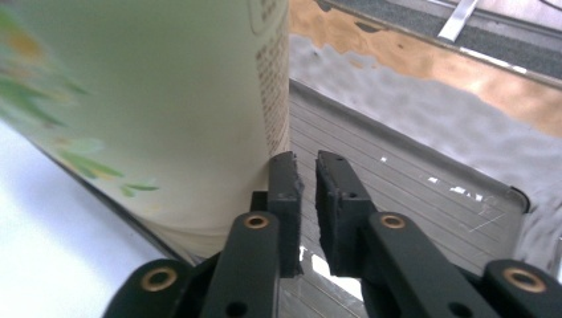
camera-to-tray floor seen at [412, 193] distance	183 millimeters.
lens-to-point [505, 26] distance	1188 millimeters.
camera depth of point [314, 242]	171 millimeters.
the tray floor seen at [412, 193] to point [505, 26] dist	1434 millimeters.
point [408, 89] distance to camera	175 millimeters.
